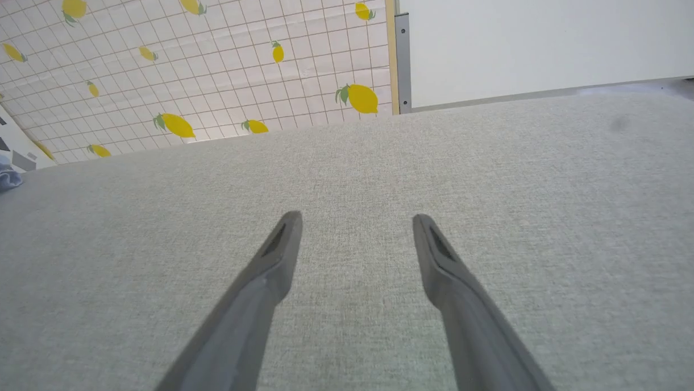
Question: how much farther is the surface at (x=555, y=78) compared to the lemon-patterned screen at (x=210, y=76)
Answer: 5 in.

Question: Let me know the depth of the surface at (x=106, y=9).
Answer: 26 in.

Question: Which of the surface at (x=378, y=93) and the surface at (x=605, y=188) is the camera farther from?
Answer: The surface at (x=378, y=93).

Question: Which is the more faraway one, the surface at (x=597, y=215) or the surface at (x=123, y=385)?
Answer: The surface at (x=597, y=215).

Question: camera to the surface at (x=342, y=215) distance pls
Answer: 7 in.

Question: So how far is the surface at (x=106, y=9) from the lemon-patterned screen at (x=210, y=76)?
Answer: 11 in.

